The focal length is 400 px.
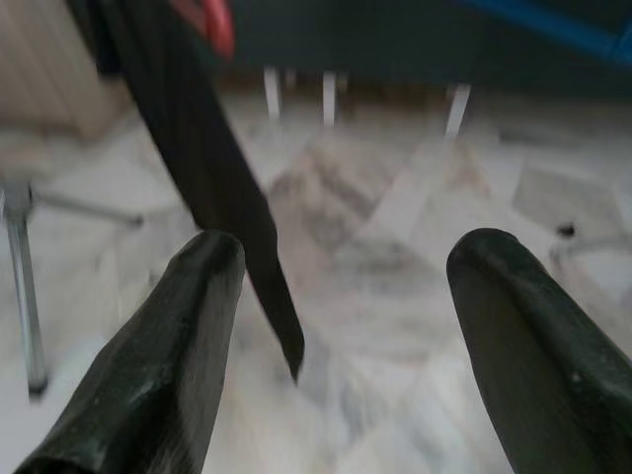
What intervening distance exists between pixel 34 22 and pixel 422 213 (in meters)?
1.109

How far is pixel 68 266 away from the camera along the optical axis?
0.929 meters

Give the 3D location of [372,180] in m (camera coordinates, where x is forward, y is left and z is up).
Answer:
(1.114, -0.153, 0.160)

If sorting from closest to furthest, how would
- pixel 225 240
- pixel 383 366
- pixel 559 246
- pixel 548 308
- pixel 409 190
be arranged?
pixel 548 308, pixel 225 240, pixel 383 366, pixel 559 246, pixel 409 190

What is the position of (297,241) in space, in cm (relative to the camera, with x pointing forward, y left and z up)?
(97.2, 4.9, -0.9)

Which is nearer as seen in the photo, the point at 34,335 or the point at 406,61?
the point at 34,335

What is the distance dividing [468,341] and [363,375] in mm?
700

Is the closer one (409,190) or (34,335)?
(34,335)

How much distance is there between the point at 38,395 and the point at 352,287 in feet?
2.101

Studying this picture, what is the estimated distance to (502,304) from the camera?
77 millimetres

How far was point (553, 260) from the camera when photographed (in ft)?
2.997

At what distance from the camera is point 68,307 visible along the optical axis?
33.81 inches

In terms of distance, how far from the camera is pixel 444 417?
699mm

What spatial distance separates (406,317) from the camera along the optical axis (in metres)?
0.834

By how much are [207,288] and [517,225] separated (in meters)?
1.052

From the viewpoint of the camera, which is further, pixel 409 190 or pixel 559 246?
pixel 409 190

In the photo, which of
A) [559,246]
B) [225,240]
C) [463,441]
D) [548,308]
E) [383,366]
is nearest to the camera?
[548,308]

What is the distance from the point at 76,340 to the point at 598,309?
3.567 ft

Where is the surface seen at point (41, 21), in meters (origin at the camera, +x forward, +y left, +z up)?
(1.032, 0.722, 0.565)

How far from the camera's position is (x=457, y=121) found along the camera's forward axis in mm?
1207

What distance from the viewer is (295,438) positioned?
679 mm

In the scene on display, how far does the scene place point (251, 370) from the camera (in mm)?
764

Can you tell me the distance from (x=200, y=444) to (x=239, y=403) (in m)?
0.713
